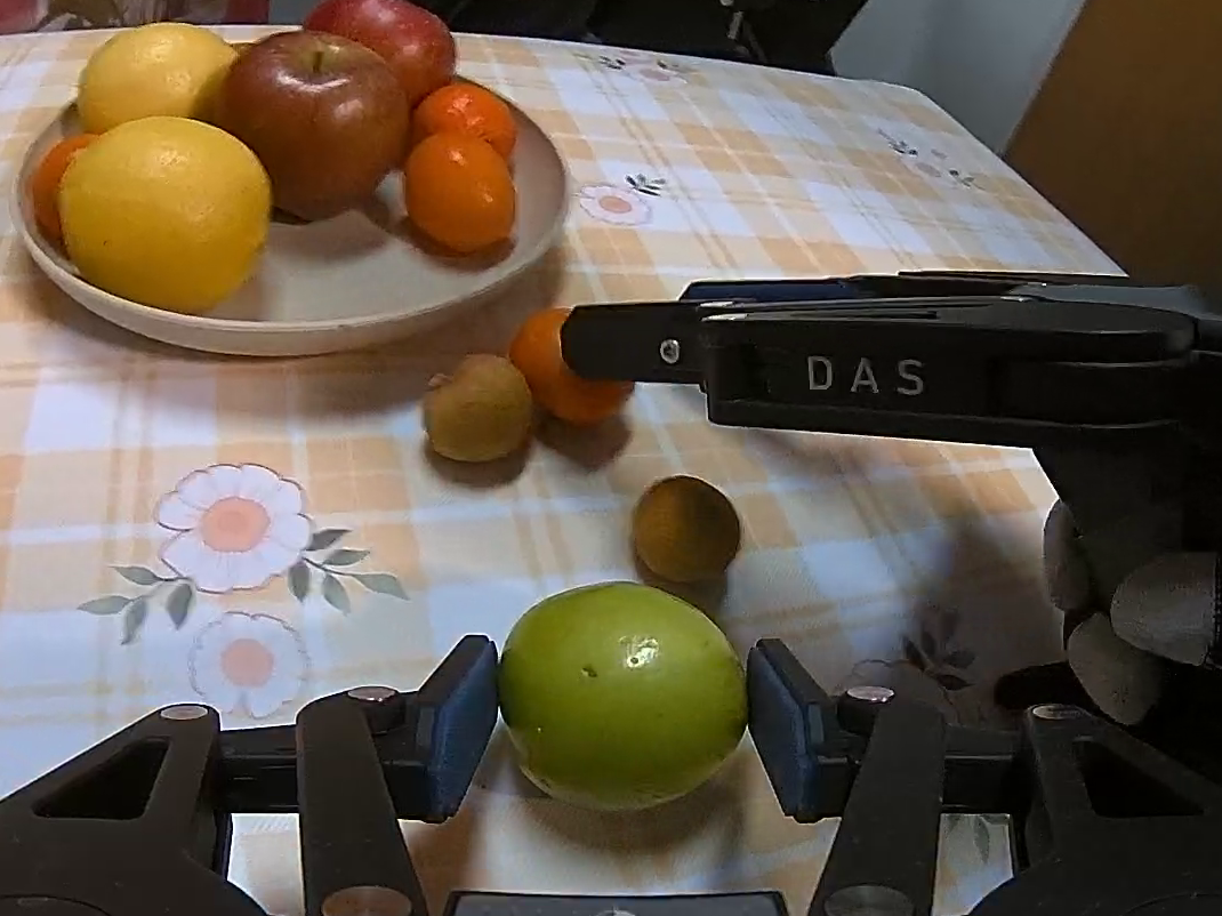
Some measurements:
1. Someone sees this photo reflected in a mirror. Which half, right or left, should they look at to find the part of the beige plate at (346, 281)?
right
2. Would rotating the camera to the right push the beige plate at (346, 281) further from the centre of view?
yes
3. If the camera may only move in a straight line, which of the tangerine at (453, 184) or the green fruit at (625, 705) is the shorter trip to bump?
the green fruit
